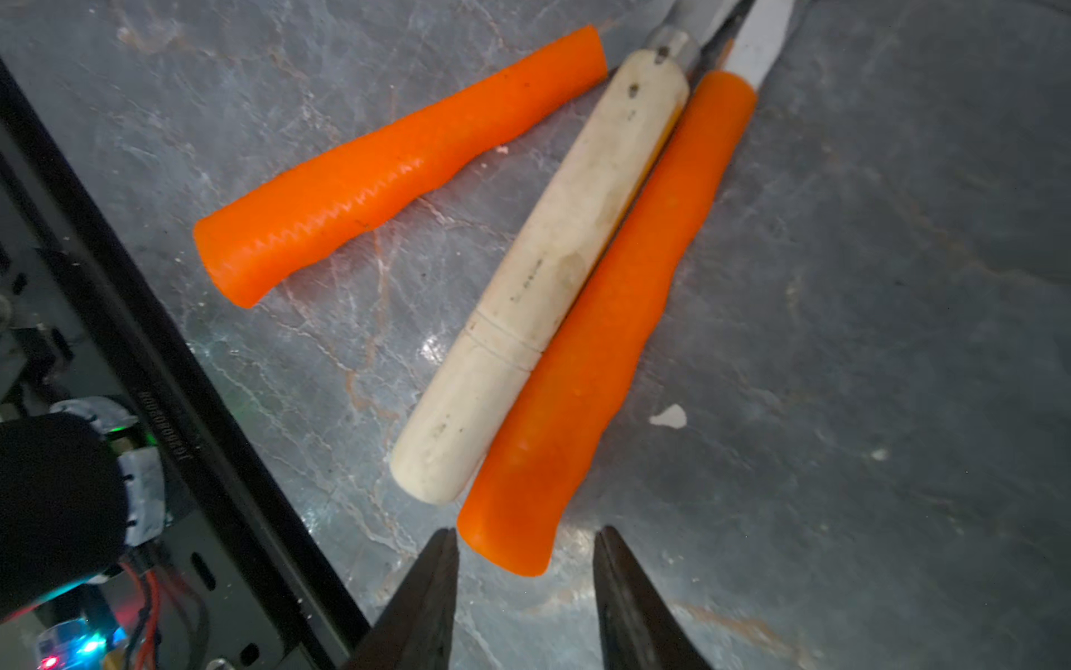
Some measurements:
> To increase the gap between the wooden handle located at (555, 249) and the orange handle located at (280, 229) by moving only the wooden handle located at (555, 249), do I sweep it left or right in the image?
Right
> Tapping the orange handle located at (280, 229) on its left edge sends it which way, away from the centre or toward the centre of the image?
Toward the centre
